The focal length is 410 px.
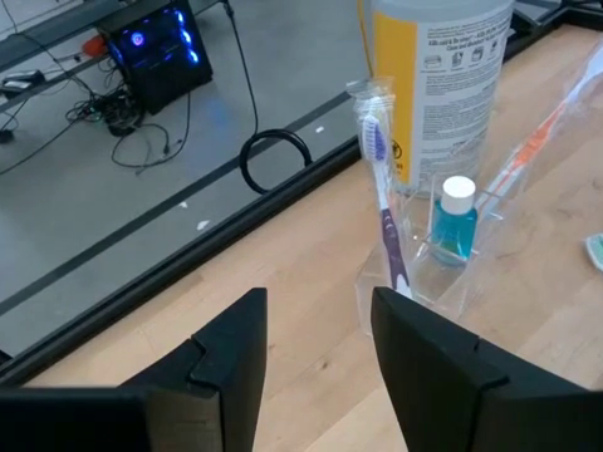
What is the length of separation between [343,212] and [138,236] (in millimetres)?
1452

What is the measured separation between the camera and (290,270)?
404mm

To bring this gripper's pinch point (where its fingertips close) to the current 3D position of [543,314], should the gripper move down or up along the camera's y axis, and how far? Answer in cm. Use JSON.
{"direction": "down", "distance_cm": 5.1}

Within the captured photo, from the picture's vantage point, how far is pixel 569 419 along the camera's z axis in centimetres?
4.3

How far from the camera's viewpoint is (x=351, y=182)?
1.536 ft

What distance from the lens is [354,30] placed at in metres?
2.50

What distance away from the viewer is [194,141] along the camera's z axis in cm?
205.9

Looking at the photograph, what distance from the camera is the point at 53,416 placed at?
1.35 inches

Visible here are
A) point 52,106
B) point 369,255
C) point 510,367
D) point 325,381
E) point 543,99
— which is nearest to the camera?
point 510,367

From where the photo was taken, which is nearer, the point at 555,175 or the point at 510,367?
the point at 510,367

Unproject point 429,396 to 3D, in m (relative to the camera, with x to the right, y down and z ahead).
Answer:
(0.023, 0.031, 0.074)

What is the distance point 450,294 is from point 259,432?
0.642 feet

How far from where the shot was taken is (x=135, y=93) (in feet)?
7.40

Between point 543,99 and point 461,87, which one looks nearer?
point 461,87

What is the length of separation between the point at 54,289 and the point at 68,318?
18.2 centimetres

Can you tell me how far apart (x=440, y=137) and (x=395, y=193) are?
0.11 m

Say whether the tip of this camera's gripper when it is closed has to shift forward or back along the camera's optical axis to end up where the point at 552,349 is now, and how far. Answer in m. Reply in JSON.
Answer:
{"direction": "forward", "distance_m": 0.206}

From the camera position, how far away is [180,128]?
216.3 centimetres

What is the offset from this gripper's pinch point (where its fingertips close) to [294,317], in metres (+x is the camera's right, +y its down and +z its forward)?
(-0.011, 0.063, 0.260)

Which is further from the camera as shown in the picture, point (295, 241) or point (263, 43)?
point (263, 43)

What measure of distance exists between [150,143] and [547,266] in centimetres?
209.2

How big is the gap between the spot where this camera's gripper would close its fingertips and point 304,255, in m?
0.30

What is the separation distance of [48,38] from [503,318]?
8.140ft

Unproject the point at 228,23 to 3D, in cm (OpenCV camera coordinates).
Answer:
(-53.7, -147.1, 292.6)

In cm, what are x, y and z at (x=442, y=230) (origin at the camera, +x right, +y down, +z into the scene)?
(11.7, 0.4, 34.4)

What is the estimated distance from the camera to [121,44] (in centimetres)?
205.5

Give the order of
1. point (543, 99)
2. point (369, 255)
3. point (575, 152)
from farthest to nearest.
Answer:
1. point (543, 99)
2. point (575, 152)
3. point (369, 255)
